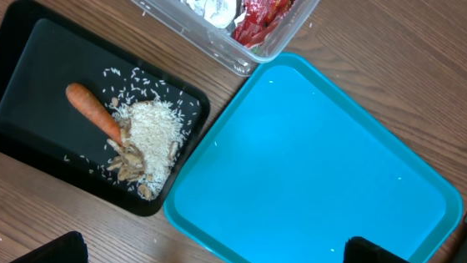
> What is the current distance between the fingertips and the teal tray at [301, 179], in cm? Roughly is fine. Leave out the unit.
34
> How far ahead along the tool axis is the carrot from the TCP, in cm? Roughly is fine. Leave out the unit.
27
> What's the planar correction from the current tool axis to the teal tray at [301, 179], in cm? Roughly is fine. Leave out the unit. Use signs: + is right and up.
13, -15
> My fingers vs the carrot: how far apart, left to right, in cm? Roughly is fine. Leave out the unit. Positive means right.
-17
